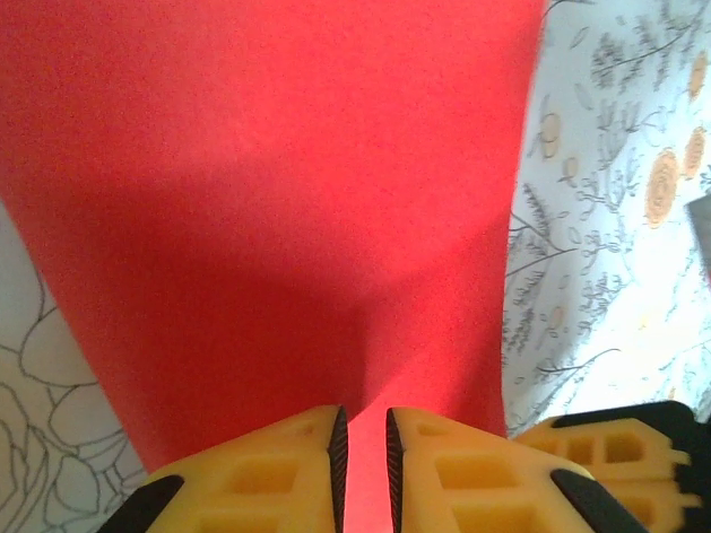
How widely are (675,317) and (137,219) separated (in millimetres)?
298

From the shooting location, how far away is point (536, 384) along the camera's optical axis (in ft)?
0.54

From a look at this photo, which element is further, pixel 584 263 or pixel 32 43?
pixel 584 263

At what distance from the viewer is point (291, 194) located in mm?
74

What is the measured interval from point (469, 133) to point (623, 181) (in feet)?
0.38

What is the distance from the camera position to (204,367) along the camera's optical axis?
0.235 ft

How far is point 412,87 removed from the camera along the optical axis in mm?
83

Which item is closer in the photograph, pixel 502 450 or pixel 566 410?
pixel 502 450

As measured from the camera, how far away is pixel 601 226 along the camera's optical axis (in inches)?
6.76

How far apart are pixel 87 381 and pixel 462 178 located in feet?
0.27

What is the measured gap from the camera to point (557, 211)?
0.487ft

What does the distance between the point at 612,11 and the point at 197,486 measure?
17.9 cm

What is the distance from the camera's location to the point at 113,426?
0.07 metres

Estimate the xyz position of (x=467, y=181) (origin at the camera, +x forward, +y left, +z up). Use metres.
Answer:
(0.100, -0.025, 0.019)

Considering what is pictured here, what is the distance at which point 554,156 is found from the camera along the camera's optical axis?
0.460ft

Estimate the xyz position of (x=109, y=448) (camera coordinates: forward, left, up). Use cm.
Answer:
(7.4, 4.1, -3.1)

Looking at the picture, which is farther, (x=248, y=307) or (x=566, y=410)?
(x=566, y=410)

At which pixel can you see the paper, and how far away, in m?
(277, 219), 0.073 m
